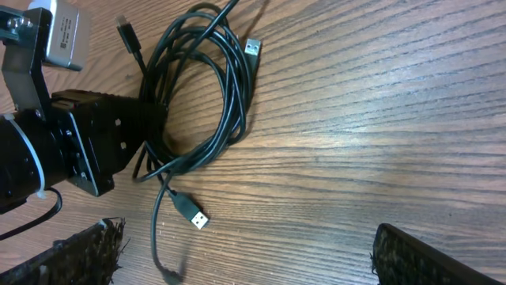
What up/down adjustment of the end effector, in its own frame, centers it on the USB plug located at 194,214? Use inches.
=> Down by 3.8 in
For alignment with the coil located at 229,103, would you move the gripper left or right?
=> Left
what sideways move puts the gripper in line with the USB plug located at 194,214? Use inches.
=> Left by 2.2 in
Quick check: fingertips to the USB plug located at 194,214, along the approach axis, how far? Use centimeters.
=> 12.6 cm
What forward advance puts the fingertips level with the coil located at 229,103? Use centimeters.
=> 13.8 cm
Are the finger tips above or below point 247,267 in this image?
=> Above
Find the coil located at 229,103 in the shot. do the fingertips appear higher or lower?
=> Lower
